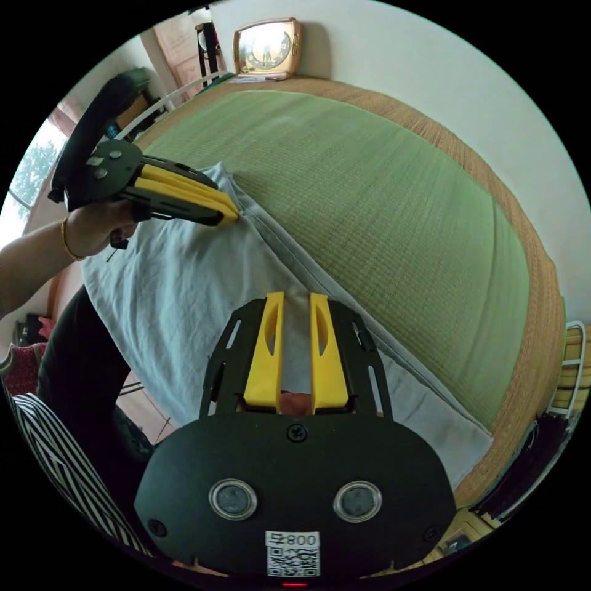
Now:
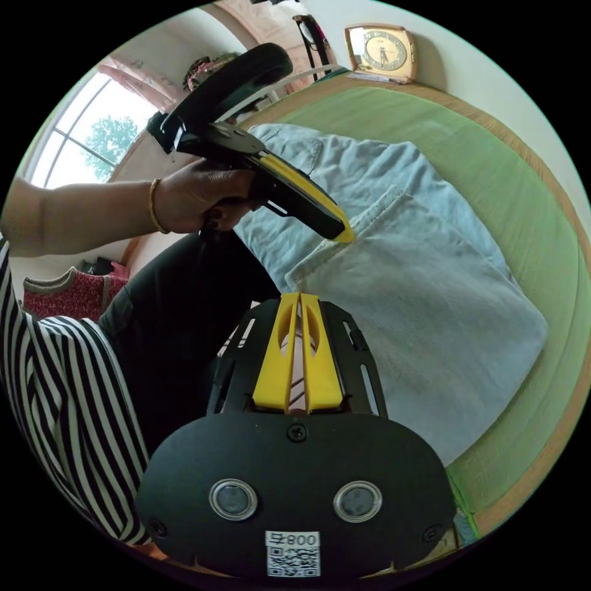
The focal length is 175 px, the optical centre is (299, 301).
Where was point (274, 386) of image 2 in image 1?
moved
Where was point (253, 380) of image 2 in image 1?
on the gripper
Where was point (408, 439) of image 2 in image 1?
on the gripper
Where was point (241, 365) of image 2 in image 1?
on the gripper
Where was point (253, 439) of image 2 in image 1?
on the gripper
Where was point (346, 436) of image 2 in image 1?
on the gripper
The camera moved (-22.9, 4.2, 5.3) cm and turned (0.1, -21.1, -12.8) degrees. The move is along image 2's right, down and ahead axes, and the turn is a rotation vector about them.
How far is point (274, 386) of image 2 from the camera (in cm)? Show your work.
Same point in image 1: it moved, so can't triangulate
Depth by eye ≈ 6.5 cm
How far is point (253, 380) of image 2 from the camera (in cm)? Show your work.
Same point in image 1: it moves with the camera, so can't triangulate
Depth by eye ≈ 6.7 cm
